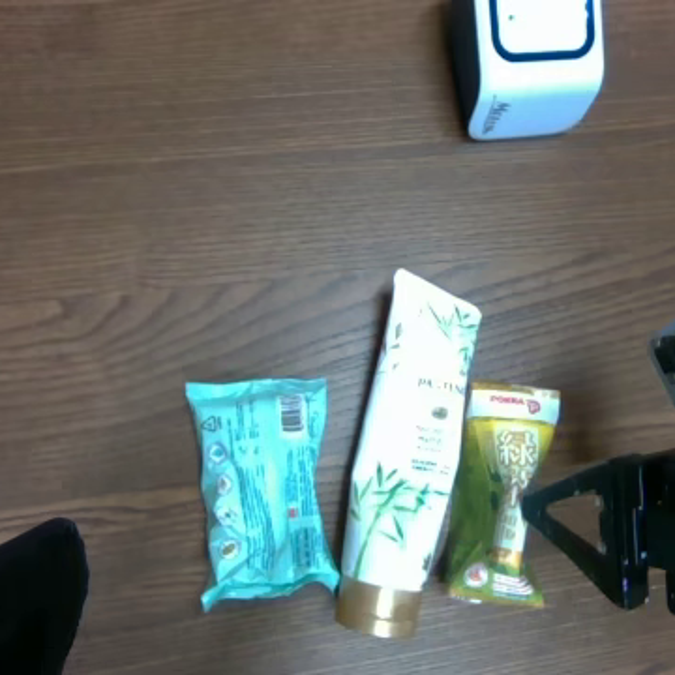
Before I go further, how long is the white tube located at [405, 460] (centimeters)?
20.9 centimeters
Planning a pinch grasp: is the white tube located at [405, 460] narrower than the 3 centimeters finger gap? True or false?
False
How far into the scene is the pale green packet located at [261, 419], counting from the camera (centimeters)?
36.5 centimeters
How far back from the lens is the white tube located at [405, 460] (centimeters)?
36.4 centimeters
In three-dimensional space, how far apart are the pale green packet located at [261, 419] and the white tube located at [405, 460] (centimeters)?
9.0 centimeters
